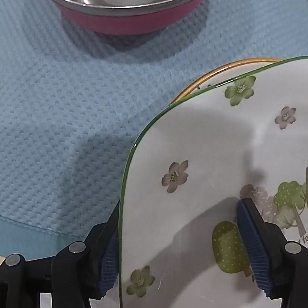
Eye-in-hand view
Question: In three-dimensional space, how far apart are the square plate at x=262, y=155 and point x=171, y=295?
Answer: 10.4 cm

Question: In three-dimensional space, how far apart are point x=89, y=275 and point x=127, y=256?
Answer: 2.9 cm

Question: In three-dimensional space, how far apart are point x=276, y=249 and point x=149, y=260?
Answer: 6.7 cm

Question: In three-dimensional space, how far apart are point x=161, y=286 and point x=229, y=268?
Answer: 4.7 cm

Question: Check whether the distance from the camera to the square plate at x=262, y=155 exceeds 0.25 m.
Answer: nope

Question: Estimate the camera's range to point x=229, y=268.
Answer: 13.3 cm

